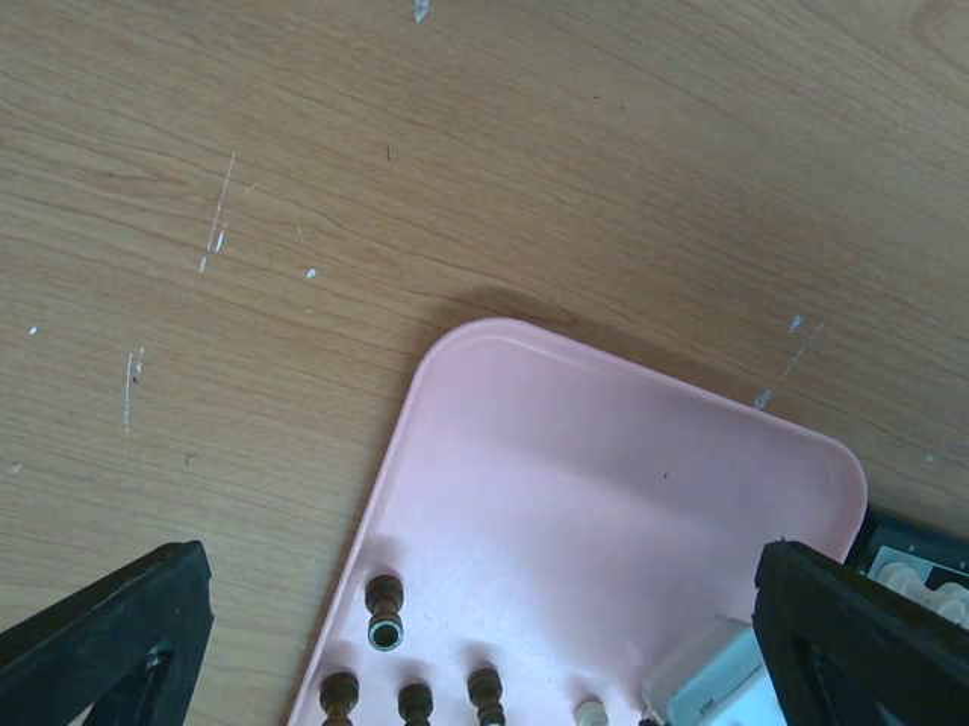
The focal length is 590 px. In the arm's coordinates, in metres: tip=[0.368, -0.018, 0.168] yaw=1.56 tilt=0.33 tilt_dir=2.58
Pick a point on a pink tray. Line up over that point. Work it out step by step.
Pink tray: pixel (577, 505)
Where the gripper would land: (419, 397)
Error right in the image ≈ 0.069 m
Error up in the image ≈ -0.053 m
Image right, in the arm's axes = (cos(yaw), sin(yaw)) = (cos(1.56), sin(1.56)) = (0.011, 1.000)
Image up, in the arm's axes = (-sin(yaw), cos(yaw)) = (-1.000, 0.011)
Move = error right * image right + error up * image up = 0.069 * (0.011, 1.000) + (-0.053) * (-1.000, 0.011) = (0.054, 0.068) m
New position = tip + move = (0.368, -0.018) + (0.054, 0.068) = (0.422, 0.050) m
Length of the move = sqrt(0.054^2 + 0.068^2) = 0.087 m
Lined up already (within 0.02 m)? 0.087 >= 0.02, so no
